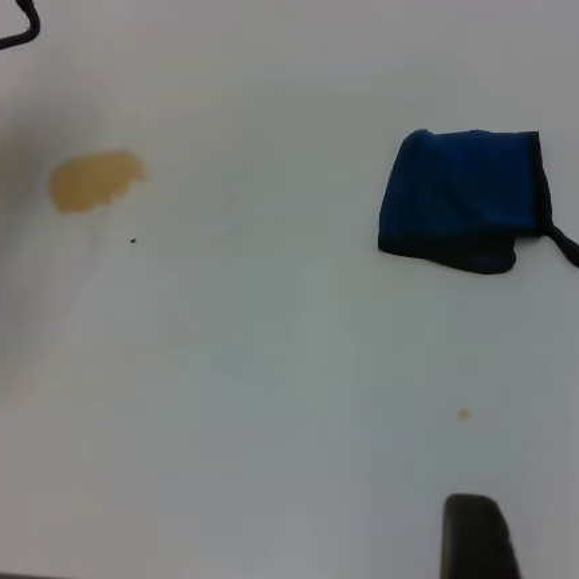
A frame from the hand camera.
<question>How long is the stain at x=98, y=178 from one end to the other?
A. 15 cm
B. 7 cm</question>
<answer>B. 7 cm</answer>
<question>How long would a straight line from the stain at x=98, y=178 to the rag at x=464, y=199 be?
A. 28 cm
B. 10 cm
C. 6 cm
D. 16 cm</question>
<answer>A. 28 cm</answer>
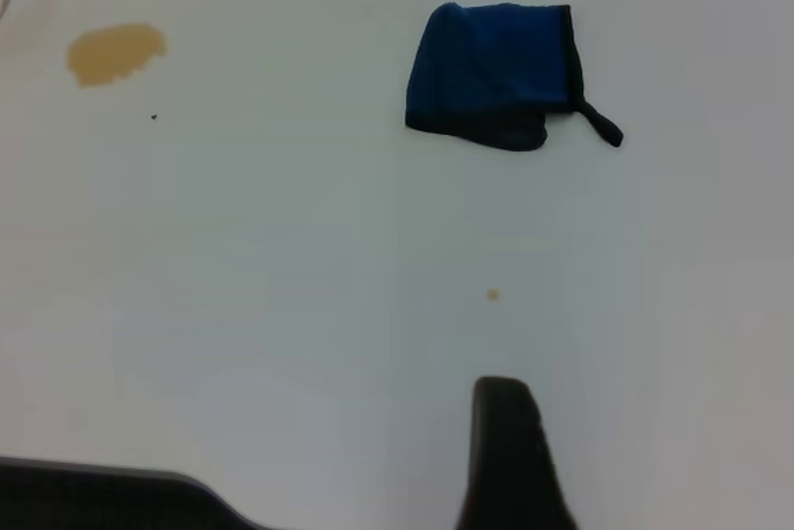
<question>How long would a straight line from the stain at x=116, y=51 to the rag at x=490, y=75 be?
A. 14 cm
B. 28 cm
C. 19 cm</question>
<answer>B. 28 cm</answer>
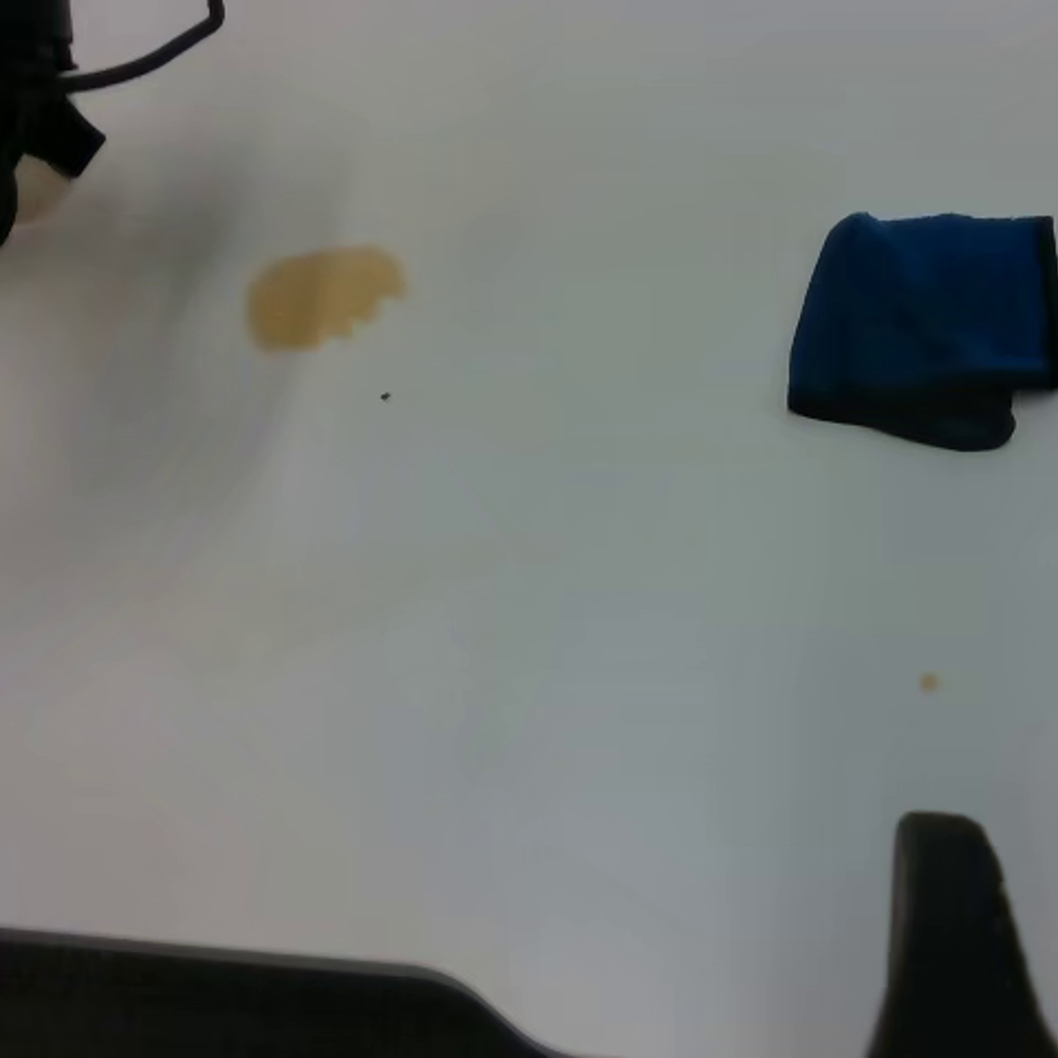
<question>How long would a straight line from the stain at x=322, y=296 to the rag at x=926, y=327 be?
A. 13 cm
B. 28 cm</question>
<answer>B. 28 cm</answer>
